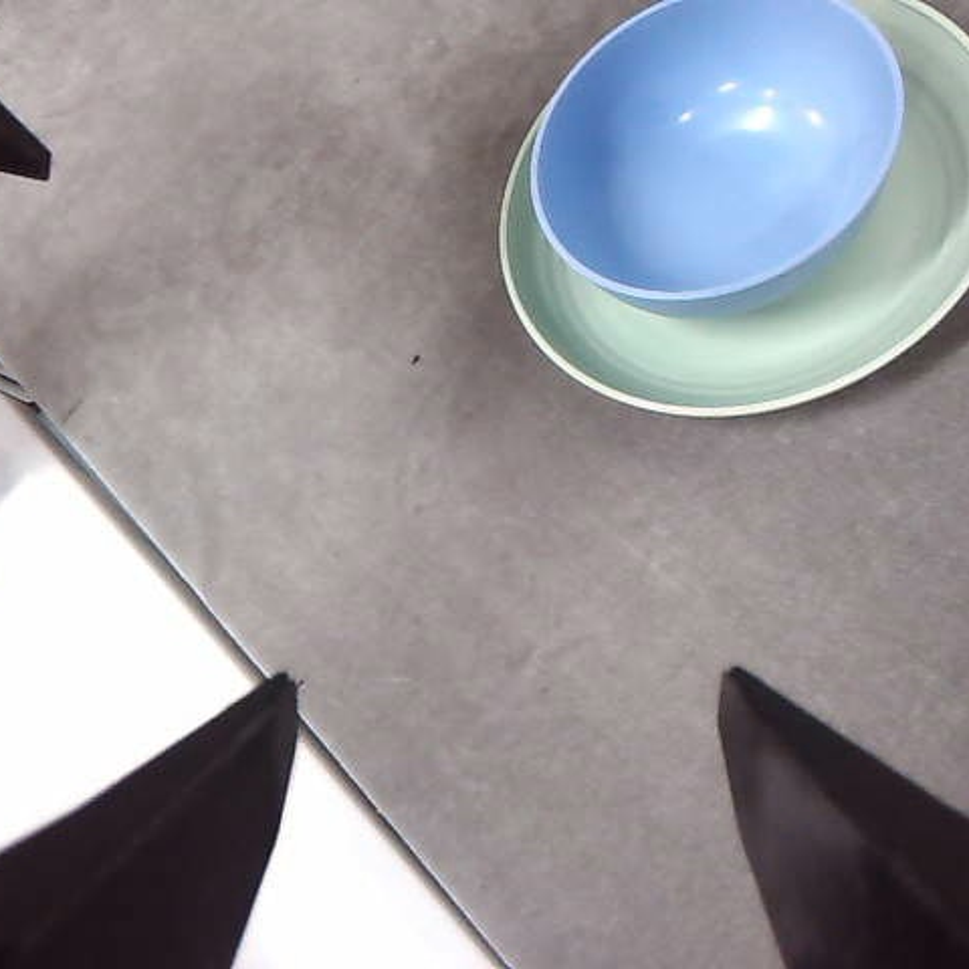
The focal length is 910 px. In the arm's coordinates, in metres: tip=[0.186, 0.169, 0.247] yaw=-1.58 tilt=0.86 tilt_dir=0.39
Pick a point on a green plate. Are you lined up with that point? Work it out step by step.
Green plate: at (935, 223)
Where the gripper would land if lowered vertically: (769, 809)
Gap right in the picture ~ 0.085 m
Gap up in the picture ~ 0.209 m
Picture right, in the arm's axes = (cos(yaw), sin(yaw)) = (cos(-1.58), sin(-1.58)) = (-0.009, -1.000)
Picture up, in the arm's axes = (-sin(yaw), cos(yaw)) = (1.000, -0.009)
Move = gap right * picture right + gap up * picture up = 0.085 * (-0.009, -1.000) + 0.209 * (1.000, -0.009) = (0.208, -0.087) m
Goal = tip + move = (0.186, 0.169) + (0.208, -0.087) = (0.394, 0.082) m
Distance to move = sqrt(0.208**2 + (-0.087)**2) = 0.225 m
Lined up (within 0.02 m)? 0.225 >= 0.02, so no
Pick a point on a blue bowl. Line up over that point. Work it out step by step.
Blue bowl: at (715, 150)
Where the gripper would land if lowered vertically: (769, 809)
Gap right in the picture ~ 0.008 m (as if seen from straight overhead; perspective puts the point's pixel left of the landing spot)
Gap up in the picture ~ 0.264 m
Picture right, in the arm's axes = (cos(yaw), sin(yaw)) = (cos(-1.58), sin(-1.58)) = (-0.009, -1.000)
Picture up, in the arm's axes = (-sin(yaw), cos(yaw)) = (1.000, -0.009)
Move = gap right * picture right + gap up * picture up = 0.008 * (-0.009, -1.000) + 0.264 * (1.000, -0.009) = (0.264, -0.010) m
Goal = tip + move = (0.186, 0.169) + (0.264, -0.010) = (0.450, 0.159) m
Distance to move = sqrt(0.264**2 + (-0.010)**2) = 0.264 m
Lined up before moving (within 0.02 m)? 0.264 >= 0.02, so no
